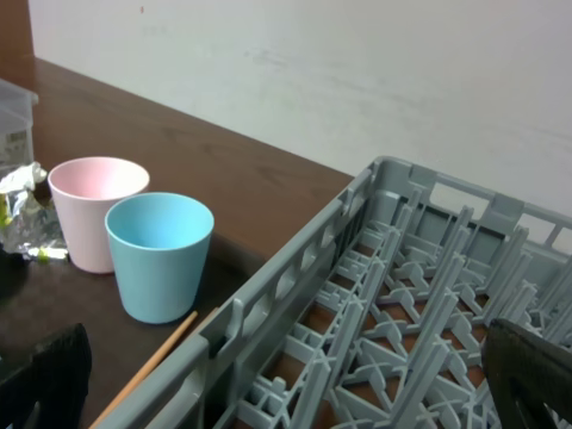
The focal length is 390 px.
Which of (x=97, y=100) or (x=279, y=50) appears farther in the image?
(x=97, y=100)

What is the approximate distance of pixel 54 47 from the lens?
35.25 inches

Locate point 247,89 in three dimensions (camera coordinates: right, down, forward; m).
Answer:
(-0.068, -0.221, 0.687)

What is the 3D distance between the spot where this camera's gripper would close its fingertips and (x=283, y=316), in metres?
0.185

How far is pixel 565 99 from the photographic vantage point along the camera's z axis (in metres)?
0.472

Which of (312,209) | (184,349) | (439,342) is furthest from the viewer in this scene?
(312,209)

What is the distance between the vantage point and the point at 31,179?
0.339 meters

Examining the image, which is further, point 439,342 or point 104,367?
point 104,367

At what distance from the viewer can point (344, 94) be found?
60.4cm

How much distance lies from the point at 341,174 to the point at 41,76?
656mm

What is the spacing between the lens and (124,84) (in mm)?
829

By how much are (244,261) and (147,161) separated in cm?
25.6

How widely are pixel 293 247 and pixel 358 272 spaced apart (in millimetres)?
157

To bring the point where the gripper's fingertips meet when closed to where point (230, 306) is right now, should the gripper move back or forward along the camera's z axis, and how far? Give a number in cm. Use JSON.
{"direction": "forward", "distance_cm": 11.3}

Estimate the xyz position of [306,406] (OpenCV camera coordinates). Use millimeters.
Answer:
(12, 107, 215)

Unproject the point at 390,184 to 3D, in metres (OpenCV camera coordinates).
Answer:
(0.126, -0.037, 0.467)

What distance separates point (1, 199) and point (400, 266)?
1.230ft

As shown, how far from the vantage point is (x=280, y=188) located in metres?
0.558

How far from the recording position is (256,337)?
0.246m

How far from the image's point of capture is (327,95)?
619 mm

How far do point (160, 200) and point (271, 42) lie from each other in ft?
1.401

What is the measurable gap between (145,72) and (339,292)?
0.653 metres

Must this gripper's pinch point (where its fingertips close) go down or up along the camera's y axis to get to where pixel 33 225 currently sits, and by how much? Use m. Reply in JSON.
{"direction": "up", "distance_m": 0.024}

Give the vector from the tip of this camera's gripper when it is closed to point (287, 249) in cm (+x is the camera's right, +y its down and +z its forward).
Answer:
(0.1, -1.1, 16.4)

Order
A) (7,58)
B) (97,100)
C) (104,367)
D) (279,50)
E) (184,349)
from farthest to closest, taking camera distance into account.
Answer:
(7,58)
(97,100)
(279,50)
(104,367)
(184,349)

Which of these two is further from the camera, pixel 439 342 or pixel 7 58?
pixel 7 58

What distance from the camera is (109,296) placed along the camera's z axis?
1.050 feet
